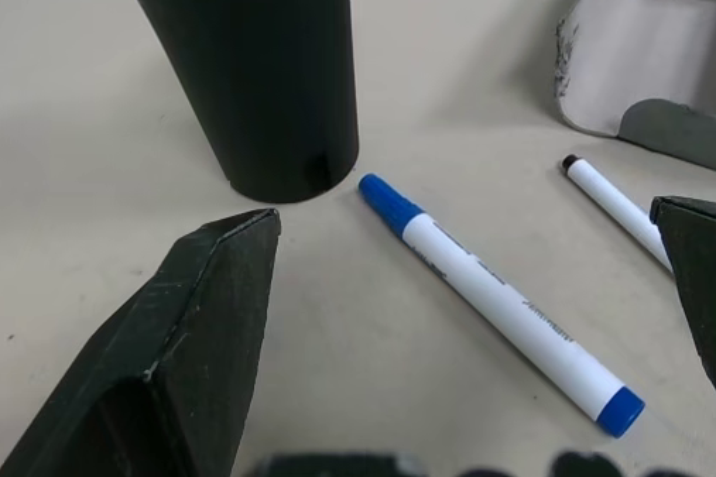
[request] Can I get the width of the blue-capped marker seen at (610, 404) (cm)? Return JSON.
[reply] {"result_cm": 1.3}
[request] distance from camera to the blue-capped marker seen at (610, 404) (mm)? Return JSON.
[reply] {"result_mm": 151}
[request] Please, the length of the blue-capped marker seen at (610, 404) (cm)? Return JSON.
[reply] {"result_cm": 12.2}
